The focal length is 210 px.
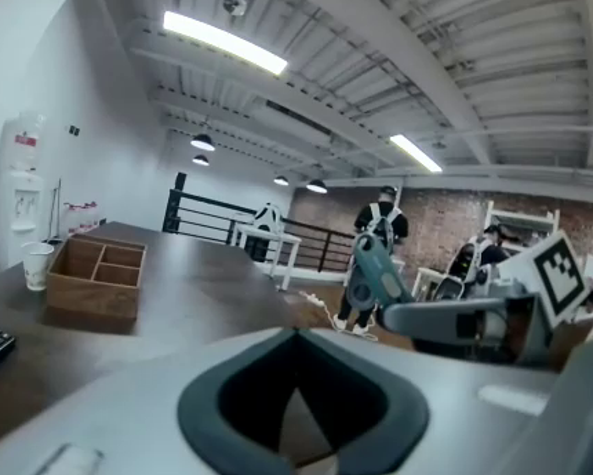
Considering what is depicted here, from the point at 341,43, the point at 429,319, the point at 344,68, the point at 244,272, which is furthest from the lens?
the point at 344,68

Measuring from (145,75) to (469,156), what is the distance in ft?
20.109

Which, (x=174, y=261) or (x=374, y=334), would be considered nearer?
(x=174, y=261)

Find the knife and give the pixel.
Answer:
[373, 274]

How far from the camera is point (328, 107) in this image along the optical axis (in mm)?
3175

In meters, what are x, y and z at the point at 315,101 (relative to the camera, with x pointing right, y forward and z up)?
(0.315, 3.038, 2.236)

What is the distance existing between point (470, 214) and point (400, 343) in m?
2.825

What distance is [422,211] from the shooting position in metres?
4.061

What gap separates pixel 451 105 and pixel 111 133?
4647 millimetres

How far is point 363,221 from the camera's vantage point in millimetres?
2004

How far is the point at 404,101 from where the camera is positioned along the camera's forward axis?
2444 mm

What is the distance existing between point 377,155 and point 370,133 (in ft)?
1.579

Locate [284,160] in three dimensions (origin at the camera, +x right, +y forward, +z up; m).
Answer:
(-0.327, 5.641, 2.168)

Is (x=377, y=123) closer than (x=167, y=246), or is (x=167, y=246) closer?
(x=167, y=246)

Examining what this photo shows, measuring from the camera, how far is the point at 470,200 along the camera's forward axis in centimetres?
322.9

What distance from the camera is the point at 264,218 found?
2.694m

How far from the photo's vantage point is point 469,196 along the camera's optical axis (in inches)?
128.22

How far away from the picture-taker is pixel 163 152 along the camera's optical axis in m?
4.750
